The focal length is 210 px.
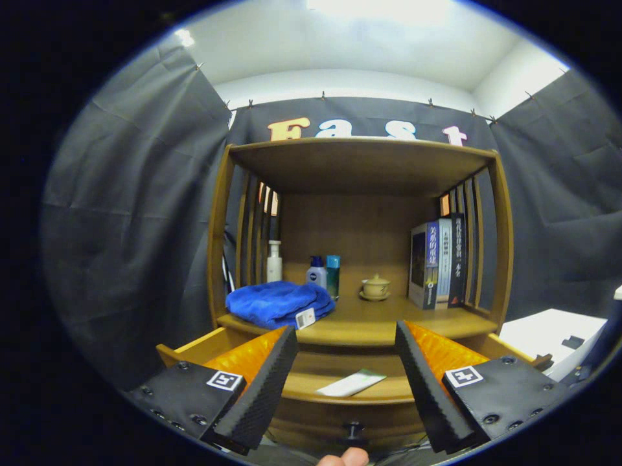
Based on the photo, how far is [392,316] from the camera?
420mm

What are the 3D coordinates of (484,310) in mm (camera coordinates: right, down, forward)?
(365, 194, 313)

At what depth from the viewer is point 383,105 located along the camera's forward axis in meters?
1.098

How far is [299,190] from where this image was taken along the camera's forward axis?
0.712 m

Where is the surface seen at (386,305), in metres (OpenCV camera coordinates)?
(0.198, 0.227, 0.515)

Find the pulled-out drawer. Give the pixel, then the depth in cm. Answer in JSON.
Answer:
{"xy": [341, 381], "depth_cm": 28.0}

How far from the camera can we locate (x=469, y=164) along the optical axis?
13.89 inches

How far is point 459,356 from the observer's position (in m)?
0.068

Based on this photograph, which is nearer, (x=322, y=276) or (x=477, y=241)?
(x=477, y=241)

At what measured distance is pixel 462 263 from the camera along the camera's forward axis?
0.426m

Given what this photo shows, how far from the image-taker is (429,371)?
0.064m

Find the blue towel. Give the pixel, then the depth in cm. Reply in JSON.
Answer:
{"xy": [278, 302], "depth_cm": 34.7}

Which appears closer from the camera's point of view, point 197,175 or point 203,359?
point 203,359

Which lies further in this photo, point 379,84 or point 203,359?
point 379,84

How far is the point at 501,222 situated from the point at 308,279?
0.540m

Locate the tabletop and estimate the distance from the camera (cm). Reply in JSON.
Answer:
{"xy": [373, 323], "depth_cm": 38.1}

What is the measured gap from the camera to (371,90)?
1.209 m

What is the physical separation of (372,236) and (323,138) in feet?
1.418

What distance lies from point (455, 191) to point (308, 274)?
531 millimetres

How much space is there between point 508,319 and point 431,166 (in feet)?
4.315
